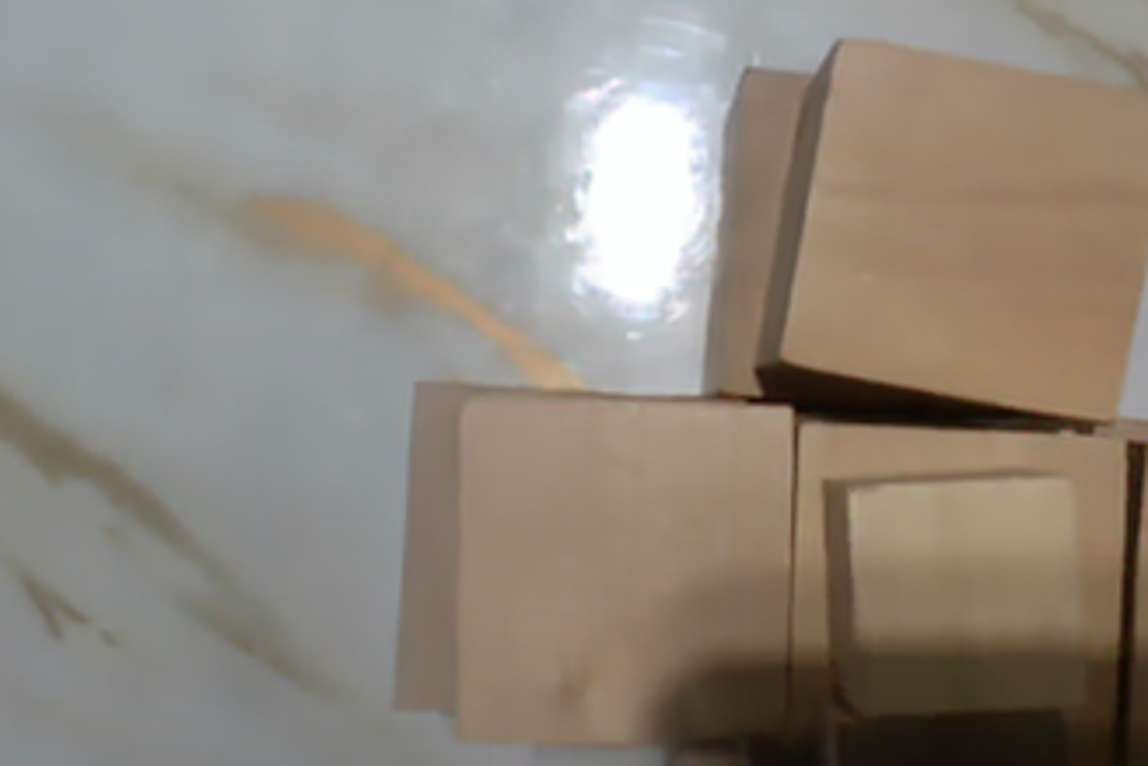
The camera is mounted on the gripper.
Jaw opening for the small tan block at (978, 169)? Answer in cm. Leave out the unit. 5.2
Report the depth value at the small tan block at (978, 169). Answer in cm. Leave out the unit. 22.5
